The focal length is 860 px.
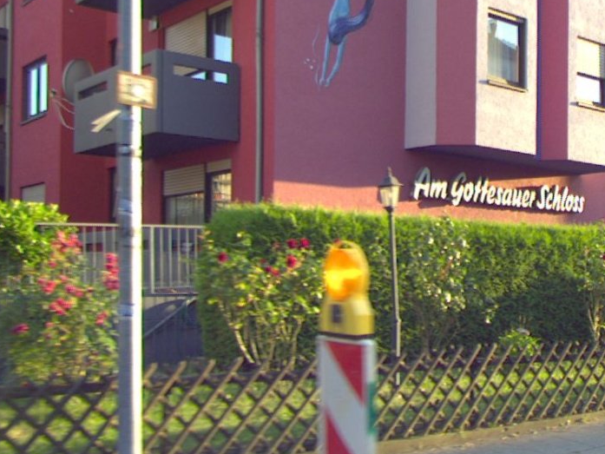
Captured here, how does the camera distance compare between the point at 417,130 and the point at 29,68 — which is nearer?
the point at 417,130

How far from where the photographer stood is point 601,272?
11.9 m

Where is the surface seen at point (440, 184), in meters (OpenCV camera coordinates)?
(2.63, -0.77, 16.17)

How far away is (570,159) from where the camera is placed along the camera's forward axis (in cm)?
1732

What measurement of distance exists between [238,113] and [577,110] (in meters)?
6.82

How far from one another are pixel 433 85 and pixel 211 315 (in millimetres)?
6820

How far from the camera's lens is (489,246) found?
11.9m

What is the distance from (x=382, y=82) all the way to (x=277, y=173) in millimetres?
2835

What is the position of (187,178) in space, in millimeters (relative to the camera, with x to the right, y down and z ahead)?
(-2129, -881, 16795)

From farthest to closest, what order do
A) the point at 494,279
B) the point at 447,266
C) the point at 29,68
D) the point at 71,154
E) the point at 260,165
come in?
the point at 29,68, the point at 71,154, the point at 260,165, the point at 494,279, the point at 447,266

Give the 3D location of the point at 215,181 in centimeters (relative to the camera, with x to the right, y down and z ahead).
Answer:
(-159, -81, 1660)

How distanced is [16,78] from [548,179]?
1283 cm

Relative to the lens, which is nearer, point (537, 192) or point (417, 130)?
point (417, 130)

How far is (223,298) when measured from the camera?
27.6 ft

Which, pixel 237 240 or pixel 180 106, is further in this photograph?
pixel 180 106

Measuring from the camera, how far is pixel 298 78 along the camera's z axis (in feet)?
47.8

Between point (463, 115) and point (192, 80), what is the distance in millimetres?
4721

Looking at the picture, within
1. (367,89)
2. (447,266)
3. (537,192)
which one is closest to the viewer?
(447,266)

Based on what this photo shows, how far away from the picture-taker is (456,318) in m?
11.6

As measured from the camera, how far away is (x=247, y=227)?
33.8ft

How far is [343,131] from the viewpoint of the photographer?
15.1m

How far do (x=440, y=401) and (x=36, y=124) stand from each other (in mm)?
14772

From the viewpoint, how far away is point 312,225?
34.6 feet
